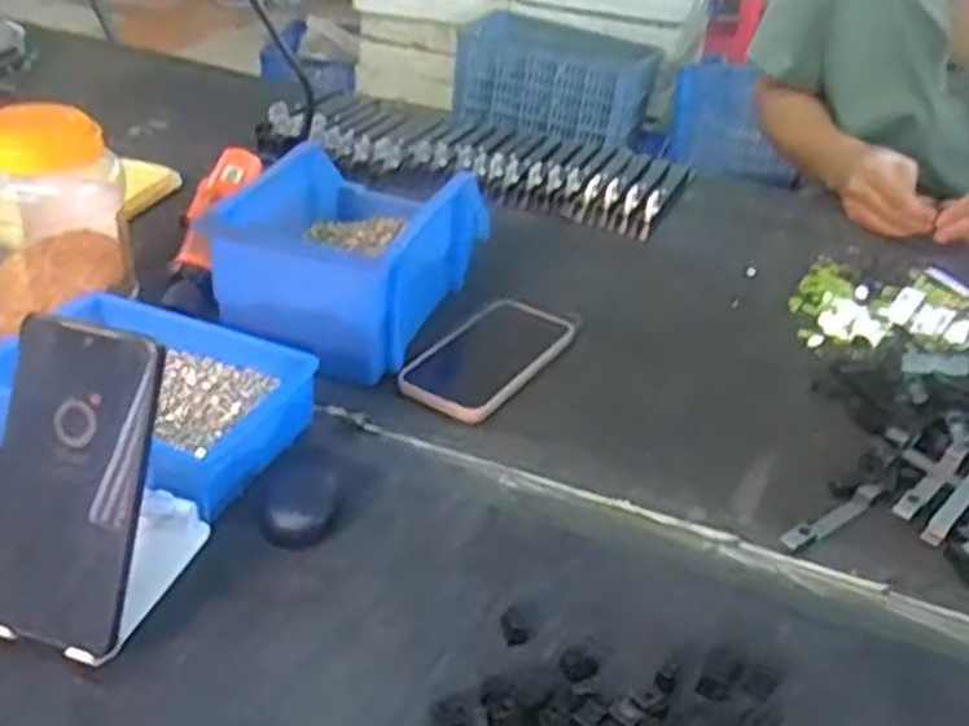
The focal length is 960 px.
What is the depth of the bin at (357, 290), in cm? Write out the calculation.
Opposite edges: (197, 225), (490, 225)
Real size parallel to the image plane ≈ 24.6 cm
Size in the image = 490 - 197 = 293 px
Distance from the camera = focal length × real size / size in the image = 960 × 24.6 / 293 = 80.6 cm
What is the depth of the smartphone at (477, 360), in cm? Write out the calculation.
Opposite edges: (398, 389), (579, 324)
Real size parallel to the image plane ≈ 15.3 cm
Size in the image = √((579 - 398)² + (389 - 324)²) = 192 px
Distance from the camera = focal length × real size / size in the image = 960 × 15.3 / 192 = 76.5 cm
